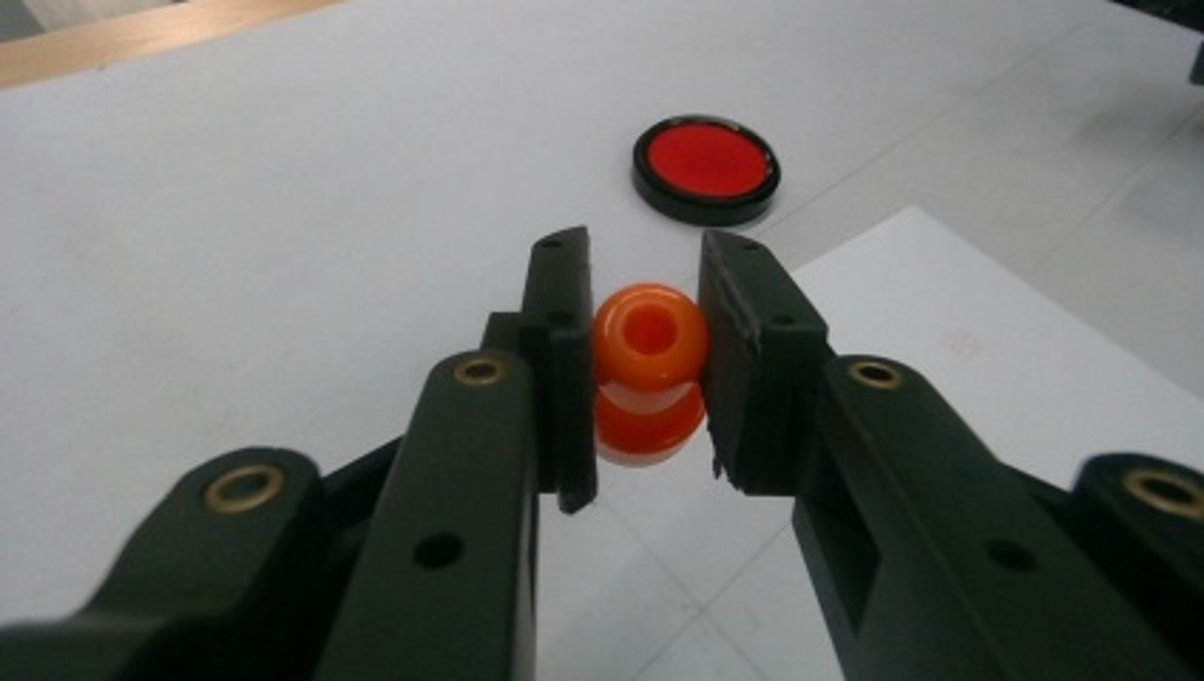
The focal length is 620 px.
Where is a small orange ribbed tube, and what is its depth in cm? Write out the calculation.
Pixel: (648, 324)
Edge pixels: (651, 285), (651, 461)
Apparent size = 461 - 285 = 176 px
Physical size ≈ 3.1 cm
Distance from the camera = focal length × physical size / apparent size = 620 × 3.1 / 176 = 10.9 cm
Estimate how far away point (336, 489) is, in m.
0.073
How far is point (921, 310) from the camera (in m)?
0.253
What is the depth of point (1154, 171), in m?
0.327
